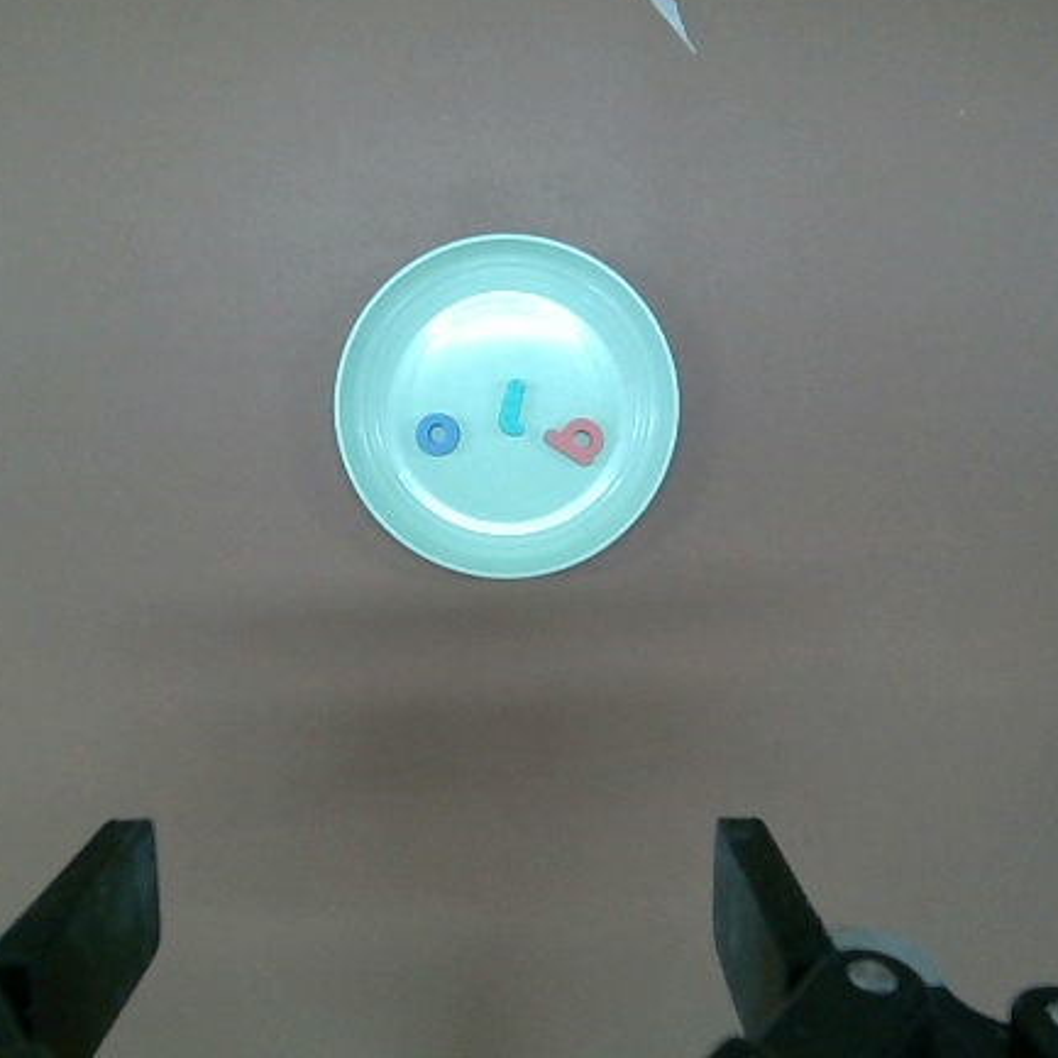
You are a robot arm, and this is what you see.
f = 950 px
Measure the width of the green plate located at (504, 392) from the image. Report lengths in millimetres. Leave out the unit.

198

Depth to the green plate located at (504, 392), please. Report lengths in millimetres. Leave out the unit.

564

